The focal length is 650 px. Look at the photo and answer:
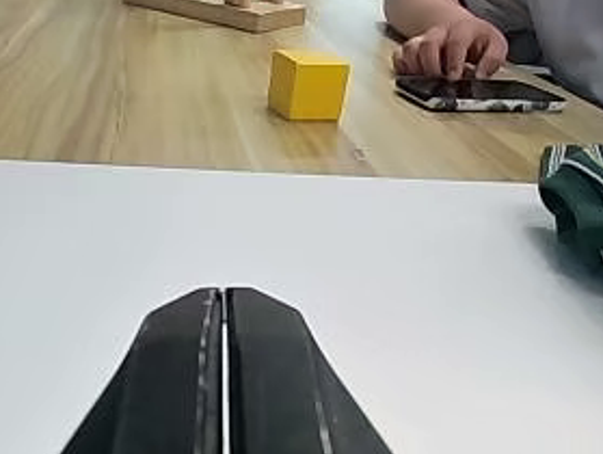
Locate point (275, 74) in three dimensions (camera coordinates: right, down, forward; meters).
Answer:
(-0.022, -0.117, 0.524)

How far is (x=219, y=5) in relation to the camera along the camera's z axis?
33.13 inches

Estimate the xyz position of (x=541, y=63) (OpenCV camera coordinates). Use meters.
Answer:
(0.277, -0.188, 0.847)

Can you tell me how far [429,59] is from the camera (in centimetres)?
69.2

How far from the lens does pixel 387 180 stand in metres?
0.416

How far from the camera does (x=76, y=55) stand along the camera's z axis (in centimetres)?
60.7

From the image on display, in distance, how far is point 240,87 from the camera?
1.981 ft

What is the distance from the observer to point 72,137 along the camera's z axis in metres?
0.405

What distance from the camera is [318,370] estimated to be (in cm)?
7.3

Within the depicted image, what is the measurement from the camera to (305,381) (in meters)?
0.070

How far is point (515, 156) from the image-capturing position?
542 millimetres

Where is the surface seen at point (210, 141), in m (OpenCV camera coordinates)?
(-0.061, -0.056, 0.438)
